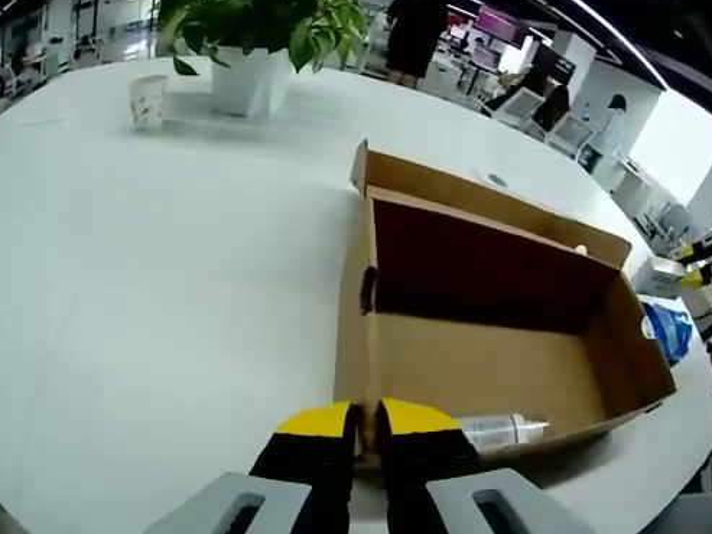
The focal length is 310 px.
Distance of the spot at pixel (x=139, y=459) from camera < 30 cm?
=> yep
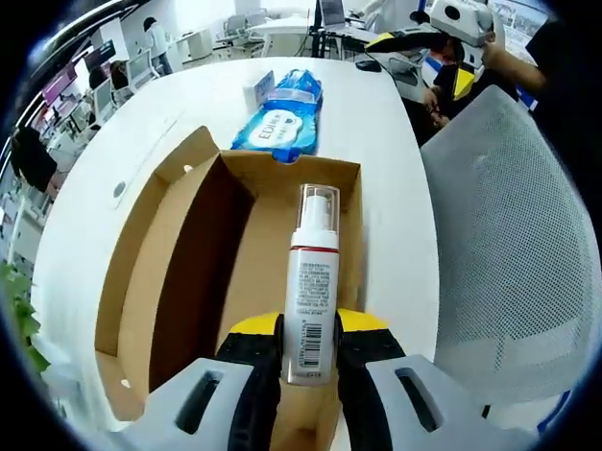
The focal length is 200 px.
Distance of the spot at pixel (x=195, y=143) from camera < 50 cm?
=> yep
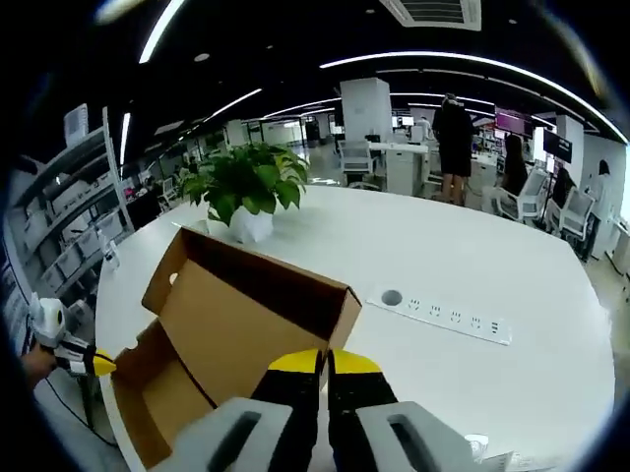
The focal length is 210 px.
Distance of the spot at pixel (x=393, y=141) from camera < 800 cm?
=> yep
